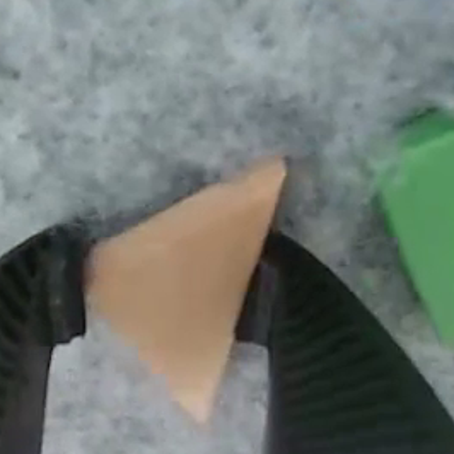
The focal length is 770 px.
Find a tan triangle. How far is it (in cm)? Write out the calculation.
Position in the image: (171, 277)
Opposite edges: (98, 245), (245, 291)
Apparent size = √((245 − 98)² + (291 − 245)²) = 154 px
Actual size ≈ 2.2 cm
Distance from the camera = focal length × actual size ÷ apparent size = 770 × 2.2 ÷ 154 = 11.0 cm
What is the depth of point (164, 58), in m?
0.104
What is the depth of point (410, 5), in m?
0.100
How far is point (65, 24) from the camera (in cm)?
10.3
